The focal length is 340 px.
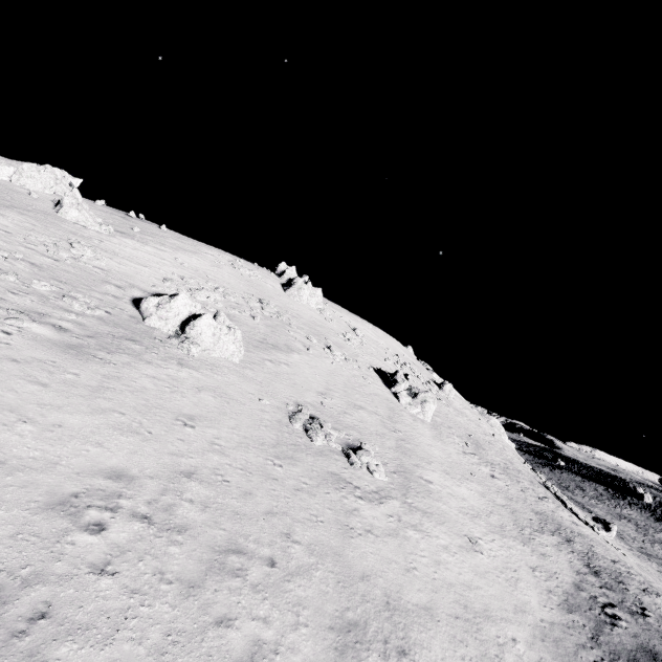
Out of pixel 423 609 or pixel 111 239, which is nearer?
pixel 423 609

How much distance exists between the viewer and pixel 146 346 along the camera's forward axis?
1873 centimetres

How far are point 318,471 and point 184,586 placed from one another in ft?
29.1

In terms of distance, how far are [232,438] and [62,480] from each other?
22.4 ft

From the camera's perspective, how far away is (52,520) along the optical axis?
8.41 metres

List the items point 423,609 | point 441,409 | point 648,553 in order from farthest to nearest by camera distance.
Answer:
point 648,553 → point 441,409 → point 423,609

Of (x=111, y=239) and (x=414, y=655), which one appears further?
(x=111, y=239)

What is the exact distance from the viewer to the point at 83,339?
1629cm

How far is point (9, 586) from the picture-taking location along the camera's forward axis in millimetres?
6851

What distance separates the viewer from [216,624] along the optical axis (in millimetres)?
8254

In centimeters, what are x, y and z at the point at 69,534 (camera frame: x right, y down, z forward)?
(-648, 506, 830)

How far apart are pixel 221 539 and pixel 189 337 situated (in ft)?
43.9

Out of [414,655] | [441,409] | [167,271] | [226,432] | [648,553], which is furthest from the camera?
[648,553]

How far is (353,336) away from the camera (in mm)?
49388

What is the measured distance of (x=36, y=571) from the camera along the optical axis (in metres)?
7.30

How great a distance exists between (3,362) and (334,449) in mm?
15566

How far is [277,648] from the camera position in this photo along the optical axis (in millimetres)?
8526

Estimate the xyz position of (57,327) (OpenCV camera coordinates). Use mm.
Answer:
(-13193, -155, 16096)

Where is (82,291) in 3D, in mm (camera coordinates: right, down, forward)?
(-15301, -2388, 20554)

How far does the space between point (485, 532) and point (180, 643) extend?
1970 centimetres

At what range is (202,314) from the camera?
925 inches

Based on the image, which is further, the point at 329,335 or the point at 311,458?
the point at 329,335

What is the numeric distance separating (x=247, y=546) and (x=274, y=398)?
1111cm
